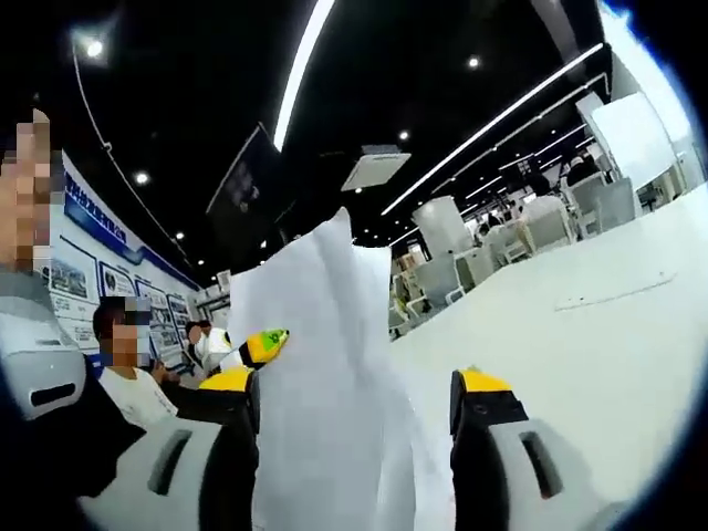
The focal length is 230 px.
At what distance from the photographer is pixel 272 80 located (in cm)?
156.1

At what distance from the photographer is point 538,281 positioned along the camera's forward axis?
520 mm

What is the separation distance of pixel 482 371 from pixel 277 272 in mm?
324

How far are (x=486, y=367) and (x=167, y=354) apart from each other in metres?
3.099

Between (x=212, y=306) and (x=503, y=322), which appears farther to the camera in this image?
(x=212, y=306)

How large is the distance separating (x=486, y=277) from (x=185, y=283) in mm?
5558

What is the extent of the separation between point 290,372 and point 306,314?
57 millimetres

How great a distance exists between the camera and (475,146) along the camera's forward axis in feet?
13.259

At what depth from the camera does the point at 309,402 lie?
17.2cm

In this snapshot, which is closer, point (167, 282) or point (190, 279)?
point (167, 282)

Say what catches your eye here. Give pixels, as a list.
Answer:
- white table [575, 332]

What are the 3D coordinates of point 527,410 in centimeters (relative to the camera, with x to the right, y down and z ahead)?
(18.4, 15.1, 16.1)

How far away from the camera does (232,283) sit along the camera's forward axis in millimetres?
281

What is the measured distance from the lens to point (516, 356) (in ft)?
0.906

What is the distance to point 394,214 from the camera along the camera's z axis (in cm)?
563.7

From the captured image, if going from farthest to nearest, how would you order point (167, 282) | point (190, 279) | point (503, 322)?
point (190, 279), point (167, 282), point (503, 322)

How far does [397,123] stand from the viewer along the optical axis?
2.820 meters

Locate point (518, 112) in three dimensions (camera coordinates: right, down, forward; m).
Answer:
(3.184, -3.050, 2.889)
